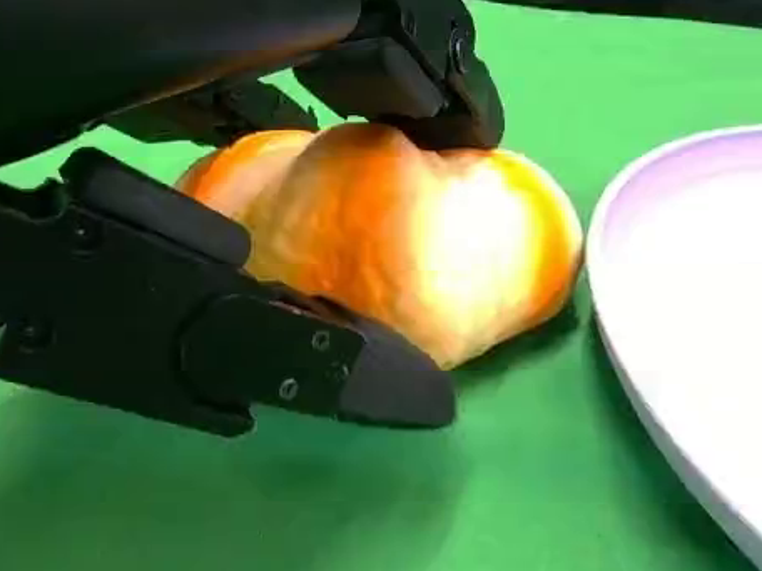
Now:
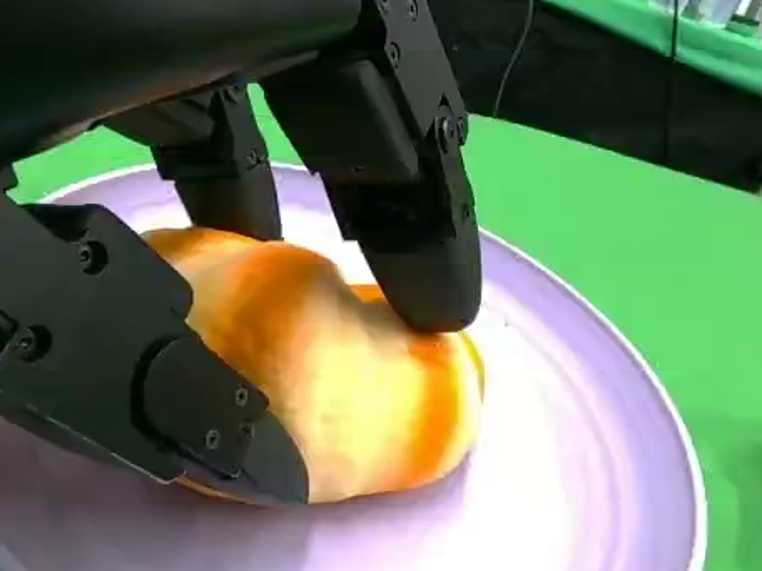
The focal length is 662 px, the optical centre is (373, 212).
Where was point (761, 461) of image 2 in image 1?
out of view
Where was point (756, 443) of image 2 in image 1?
out of view
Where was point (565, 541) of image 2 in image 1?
out of view
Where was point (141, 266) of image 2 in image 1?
on the gripper
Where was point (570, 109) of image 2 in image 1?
out of view
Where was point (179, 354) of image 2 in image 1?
on the gripper
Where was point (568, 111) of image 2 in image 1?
out of view
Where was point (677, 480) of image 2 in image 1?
out of view
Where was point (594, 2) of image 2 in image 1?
out of view
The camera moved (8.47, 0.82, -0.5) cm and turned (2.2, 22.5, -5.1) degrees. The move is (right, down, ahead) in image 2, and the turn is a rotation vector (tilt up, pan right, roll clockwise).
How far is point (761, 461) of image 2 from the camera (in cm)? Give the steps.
In image 1: out of view, so can't triangulate
Depth ≈ 21.8 cm
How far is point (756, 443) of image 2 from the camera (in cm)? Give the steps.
In image 1: out of view, so can't triangulate
Depth ≈ 22.6 cm
